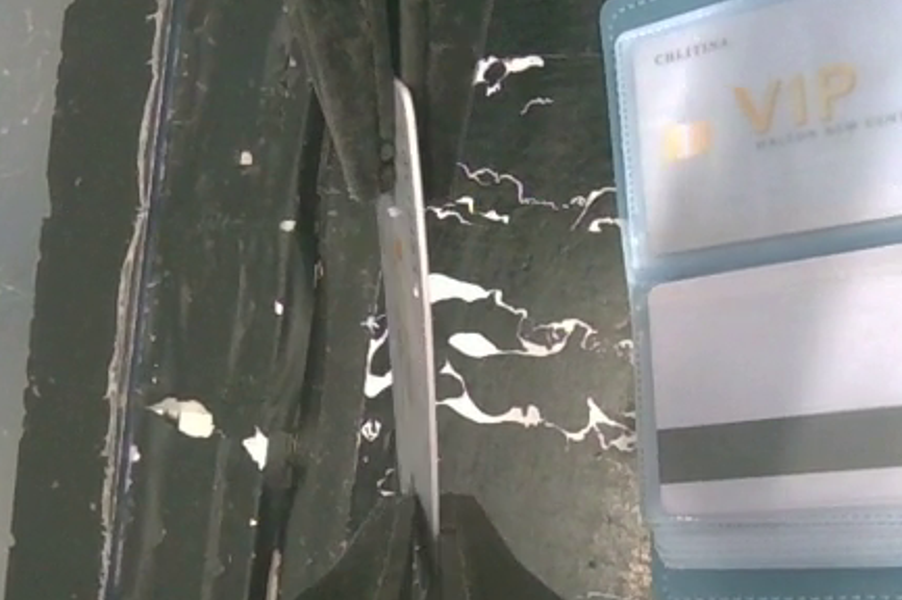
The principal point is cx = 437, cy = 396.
1. Give the pale credit card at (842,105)'s location relative to the fingertip point as (x, y, z) in inches; axes follow the camera with x right, y down, z forward.
(3.7, -3.3, 2.1)
